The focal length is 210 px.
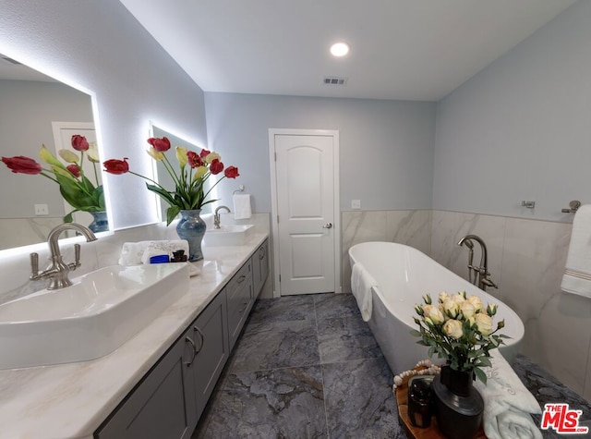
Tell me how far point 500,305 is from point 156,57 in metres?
2.94

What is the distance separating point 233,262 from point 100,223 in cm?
77

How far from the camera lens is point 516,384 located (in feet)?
2.36

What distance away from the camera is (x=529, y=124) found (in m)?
1.57

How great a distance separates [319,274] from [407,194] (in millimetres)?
1559

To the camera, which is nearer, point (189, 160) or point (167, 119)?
point (189, 160)

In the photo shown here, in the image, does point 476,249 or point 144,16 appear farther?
point 476,249

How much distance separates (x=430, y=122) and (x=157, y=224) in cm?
321

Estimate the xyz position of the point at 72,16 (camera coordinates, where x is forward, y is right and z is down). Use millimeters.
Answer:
(990, -1073, -978)

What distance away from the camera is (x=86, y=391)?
0.50 metres

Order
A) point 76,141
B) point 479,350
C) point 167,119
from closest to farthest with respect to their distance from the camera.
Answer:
point 479,350
point 76,141
point 167,119

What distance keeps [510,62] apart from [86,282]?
10.5 ft

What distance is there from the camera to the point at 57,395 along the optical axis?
0.49 meters

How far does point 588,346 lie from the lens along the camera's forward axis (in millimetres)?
1269

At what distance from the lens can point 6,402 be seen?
472 mm

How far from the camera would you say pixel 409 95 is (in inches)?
96.0

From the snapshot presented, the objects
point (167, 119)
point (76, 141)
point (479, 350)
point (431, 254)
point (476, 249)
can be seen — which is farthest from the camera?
point (431, 254)

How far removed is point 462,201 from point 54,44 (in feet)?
10.7

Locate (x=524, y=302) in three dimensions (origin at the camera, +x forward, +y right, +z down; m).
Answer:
(1.62, 1.81, 0.65)

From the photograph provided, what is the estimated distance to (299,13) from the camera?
4.44 ft

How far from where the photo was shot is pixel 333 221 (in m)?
2.63

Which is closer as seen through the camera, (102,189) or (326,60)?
(102,189)

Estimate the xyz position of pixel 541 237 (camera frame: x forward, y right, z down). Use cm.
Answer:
(150, 180, 14)
